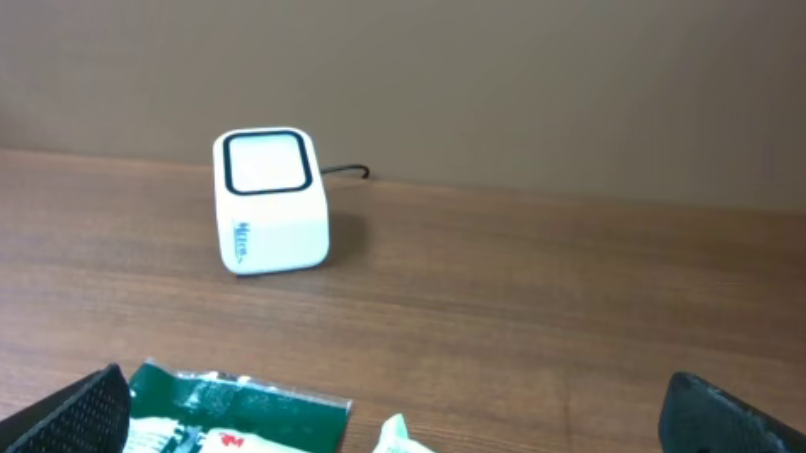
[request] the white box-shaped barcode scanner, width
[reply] 0.085 metres.
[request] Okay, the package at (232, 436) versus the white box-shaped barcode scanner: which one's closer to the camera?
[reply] The package.
